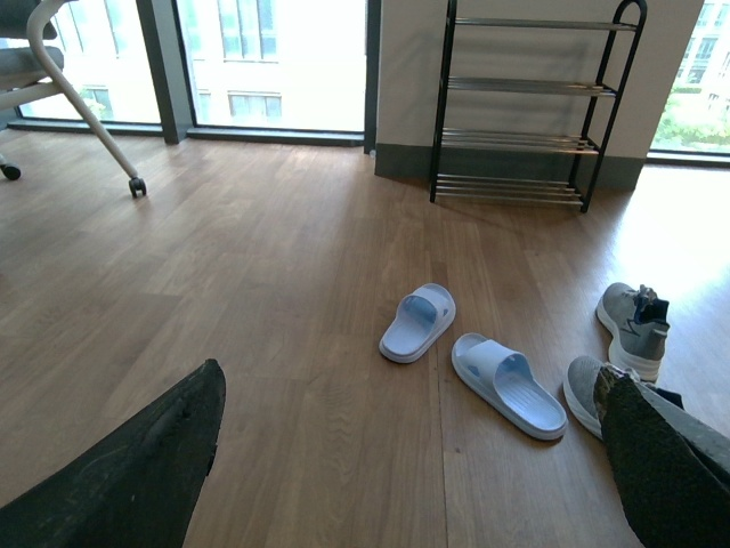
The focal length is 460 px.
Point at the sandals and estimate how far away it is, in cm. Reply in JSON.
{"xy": [509, 384], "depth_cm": 72.1}
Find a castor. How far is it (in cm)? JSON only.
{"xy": [136, 185], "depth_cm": 148.9}
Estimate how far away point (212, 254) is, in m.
1.152
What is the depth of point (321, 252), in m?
1.151
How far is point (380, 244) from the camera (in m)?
1.182
